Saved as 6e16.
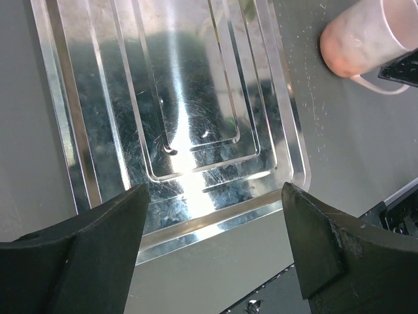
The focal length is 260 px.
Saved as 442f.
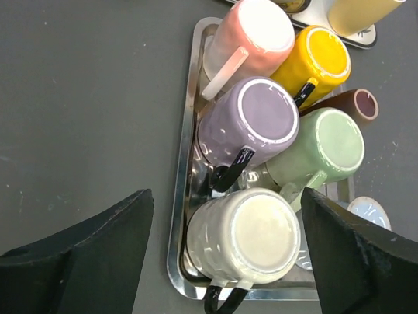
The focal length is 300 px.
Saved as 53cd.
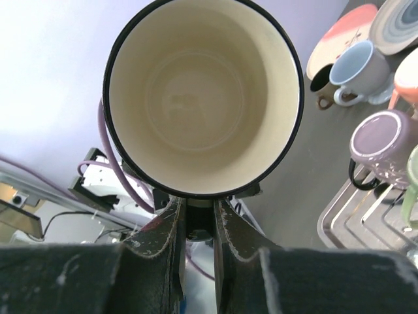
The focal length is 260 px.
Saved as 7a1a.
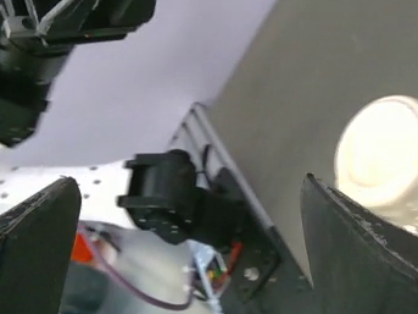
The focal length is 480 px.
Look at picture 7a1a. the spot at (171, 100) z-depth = 82.9cm.
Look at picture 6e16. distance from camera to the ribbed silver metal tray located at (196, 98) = 26.8cm.
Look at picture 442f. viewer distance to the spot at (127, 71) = 35.0cm.
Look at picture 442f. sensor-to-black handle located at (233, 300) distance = 25.6cm.
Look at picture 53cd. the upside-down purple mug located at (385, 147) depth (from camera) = 32.3cm.
